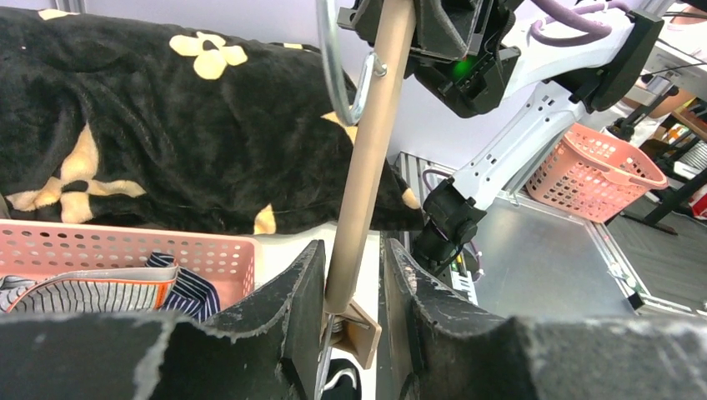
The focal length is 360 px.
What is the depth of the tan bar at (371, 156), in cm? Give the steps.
Physical size ≈ 1.2 cm
Edge pixels: (352, 153), (384, 159)
Size in pixels = √((384 − 352)² + (159 − 153)²) = 33 px
Distance = focal length × physical size ÷ size in pixels = 360 × 1.2 ÷ 33 = 13.1 cm
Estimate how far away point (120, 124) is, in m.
0.386
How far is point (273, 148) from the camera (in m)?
0.487
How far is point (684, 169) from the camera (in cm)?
365.1
